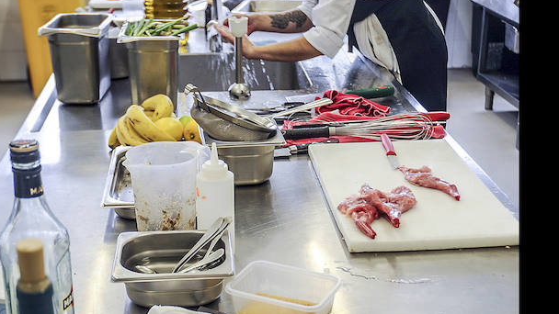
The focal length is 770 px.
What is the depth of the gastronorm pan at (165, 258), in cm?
128.4
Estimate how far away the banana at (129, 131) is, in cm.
189.2
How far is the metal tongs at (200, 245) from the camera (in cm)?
133.0
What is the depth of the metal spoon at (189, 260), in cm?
128.1
